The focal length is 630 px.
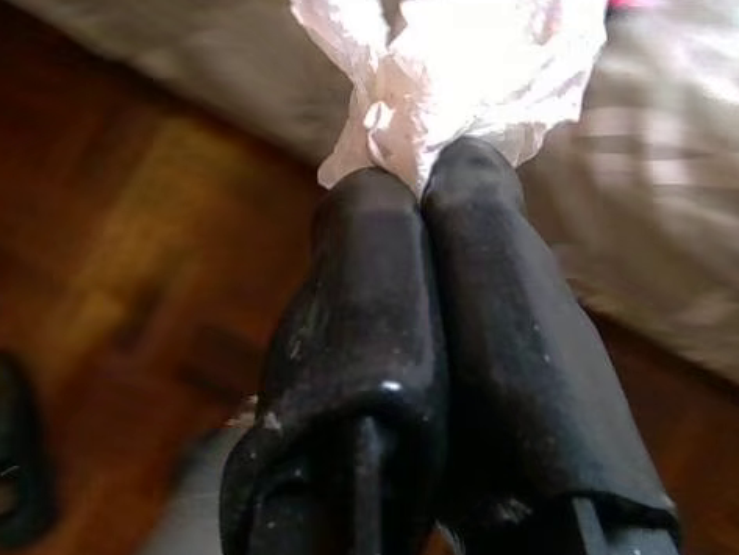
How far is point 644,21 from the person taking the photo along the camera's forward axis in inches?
9.71

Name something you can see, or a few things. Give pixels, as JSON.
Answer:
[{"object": "crumpled white tissue", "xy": [464, 42]}]

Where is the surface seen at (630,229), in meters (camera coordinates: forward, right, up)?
(0.301, 0.129, 0.024)

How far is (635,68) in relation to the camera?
25.2cm

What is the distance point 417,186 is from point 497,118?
0.077ft

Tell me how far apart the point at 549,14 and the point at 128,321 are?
2.228ft

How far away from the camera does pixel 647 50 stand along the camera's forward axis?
0.819ft

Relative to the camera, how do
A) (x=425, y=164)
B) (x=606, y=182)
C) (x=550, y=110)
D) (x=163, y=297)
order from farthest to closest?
(x=163, y=297) > (x=606, y=182) > (x=550, y=110) > (x=425, y=164)

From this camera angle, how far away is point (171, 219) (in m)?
0.693

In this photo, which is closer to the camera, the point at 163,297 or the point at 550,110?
the point at 550,110

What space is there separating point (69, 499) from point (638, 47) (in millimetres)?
700

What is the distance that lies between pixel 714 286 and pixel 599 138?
121 mm

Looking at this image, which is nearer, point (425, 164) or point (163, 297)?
point (425, 164)

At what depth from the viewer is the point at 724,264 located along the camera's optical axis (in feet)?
0.980

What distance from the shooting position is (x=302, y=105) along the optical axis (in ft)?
1.189

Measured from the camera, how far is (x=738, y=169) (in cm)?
26.4

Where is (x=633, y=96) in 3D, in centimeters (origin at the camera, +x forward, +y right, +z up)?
(25.7, 11.3, 7.7)

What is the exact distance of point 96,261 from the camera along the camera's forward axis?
0.719 m
